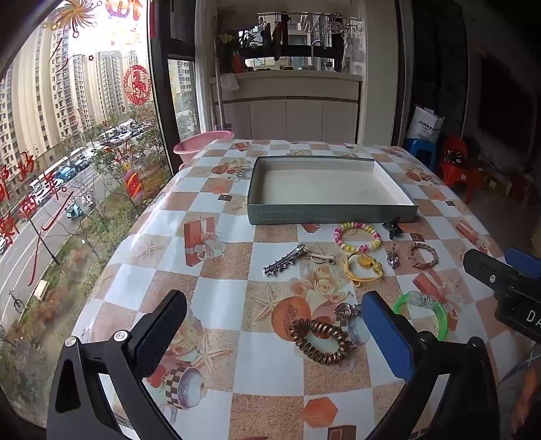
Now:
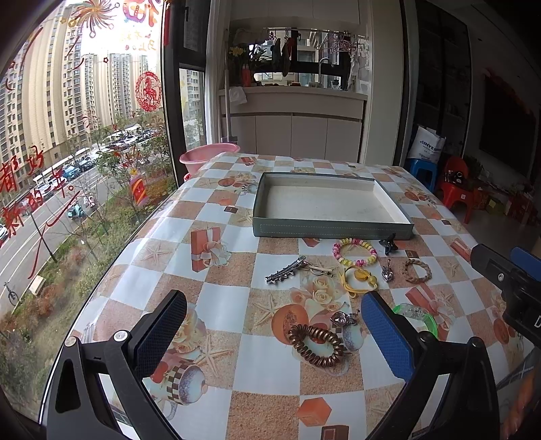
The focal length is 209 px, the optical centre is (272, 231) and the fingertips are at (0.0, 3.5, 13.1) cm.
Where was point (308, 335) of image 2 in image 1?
[310, 330]
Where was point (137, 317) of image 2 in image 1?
[131, 318]
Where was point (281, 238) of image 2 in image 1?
[279, 225]
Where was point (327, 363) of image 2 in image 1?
[332, 360]
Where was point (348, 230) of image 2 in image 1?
[349, 213]
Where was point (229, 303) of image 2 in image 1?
[226, 299]
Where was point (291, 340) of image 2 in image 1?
[293, 337]
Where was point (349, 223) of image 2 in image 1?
[350, 207]
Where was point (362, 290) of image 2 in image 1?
[367, 278]
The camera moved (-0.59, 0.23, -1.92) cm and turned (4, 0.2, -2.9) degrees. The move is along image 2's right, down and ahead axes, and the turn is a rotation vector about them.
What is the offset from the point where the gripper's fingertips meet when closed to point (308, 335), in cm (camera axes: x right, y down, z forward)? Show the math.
Match in image 1: (310, 330)
Lens distortion: too large to triangulate
Estimated depth ≈ 20.4 cm
Right of the camera ≈ 3.8 cm
Down from the camera ≈ 11.2 cm
From the fingertips = (right, down, depth) - fingertips = (3.8, 11.2, 20.4) - (0.0, 3.5, 13.1) = (3.8, 7.7, 7.3) cm
If I closed now, would that point be between the fingertips? no
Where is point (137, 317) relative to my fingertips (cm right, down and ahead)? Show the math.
Match in image 1: (131, 318)
Lens distortion: too large to triangulate
Estimated depth ≈ 19.8 cm
Right of the camera ≈ -16.3 cm
Down from the camera ≈ 10.3 cm
From the fingertips = (right, down, depth) - fingertips = (-16.3, 10.3, 19.8) - (0.0, 3.5, 13.1) = (-16.3, 6.8, 6.7) cm
If I closed now, would that point be between the fingertips? no
